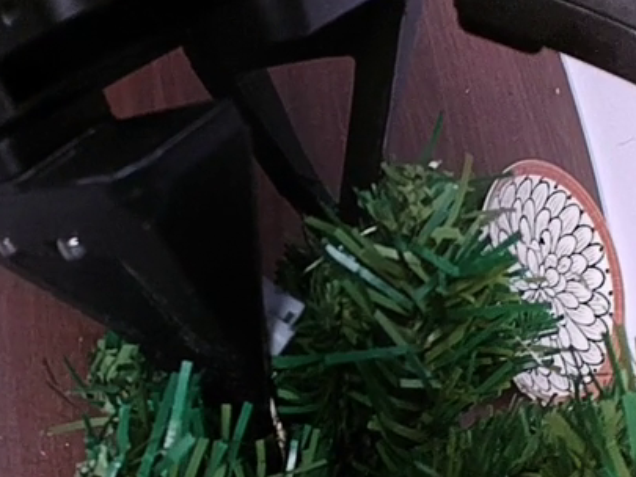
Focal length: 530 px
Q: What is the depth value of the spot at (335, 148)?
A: 37 centimetres.
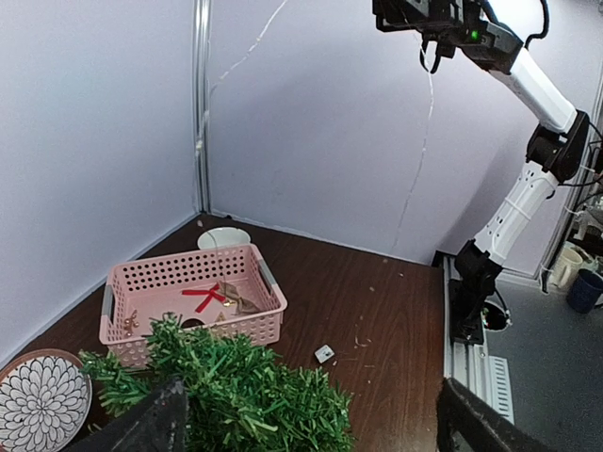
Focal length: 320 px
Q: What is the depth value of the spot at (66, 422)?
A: 31 centimetres.
